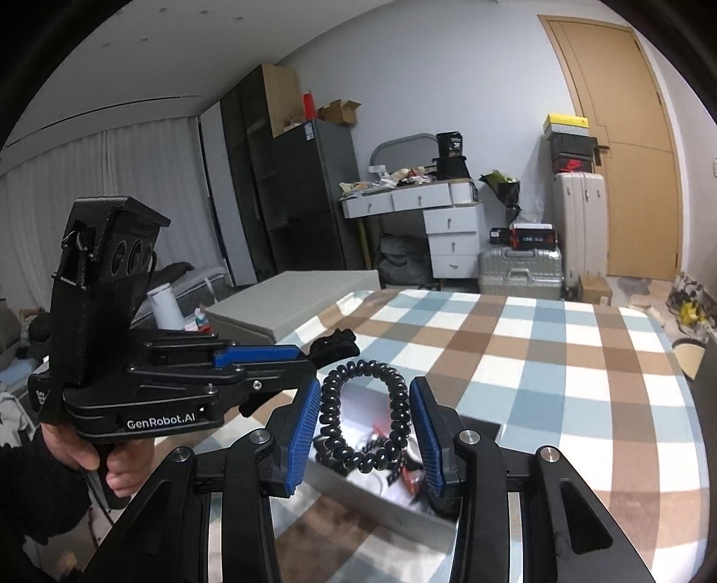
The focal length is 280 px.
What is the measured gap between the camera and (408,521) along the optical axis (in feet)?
0.473

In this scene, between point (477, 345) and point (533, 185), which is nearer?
point (477, 345)

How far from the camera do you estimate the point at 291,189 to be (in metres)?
2.079

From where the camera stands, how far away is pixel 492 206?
174.3 centimetres

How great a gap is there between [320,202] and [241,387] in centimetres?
206.7

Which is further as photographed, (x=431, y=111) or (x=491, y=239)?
(x=431, y=111)

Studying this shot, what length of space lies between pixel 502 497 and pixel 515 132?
2.173m

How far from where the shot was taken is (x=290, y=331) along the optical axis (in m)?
0.528

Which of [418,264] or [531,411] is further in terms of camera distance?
[418,264]

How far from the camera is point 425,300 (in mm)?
606

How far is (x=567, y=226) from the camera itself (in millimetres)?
1167

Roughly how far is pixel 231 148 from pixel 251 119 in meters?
0.445

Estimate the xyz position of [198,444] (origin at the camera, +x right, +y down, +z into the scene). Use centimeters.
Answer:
(-22.5, 17.8, 29.1)

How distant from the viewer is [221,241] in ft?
9.535

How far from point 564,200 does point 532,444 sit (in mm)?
1479

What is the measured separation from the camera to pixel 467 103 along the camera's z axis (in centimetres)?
150.6

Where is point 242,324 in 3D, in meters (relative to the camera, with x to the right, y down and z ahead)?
(-0.280, 0.028, 0.581)

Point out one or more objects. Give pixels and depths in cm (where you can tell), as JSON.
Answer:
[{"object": "box", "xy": [377, 504], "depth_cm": 15.7}, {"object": "clip", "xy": [335, 342], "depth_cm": 17.1}, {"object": "black spiral coil band", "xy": [334, 403]}]
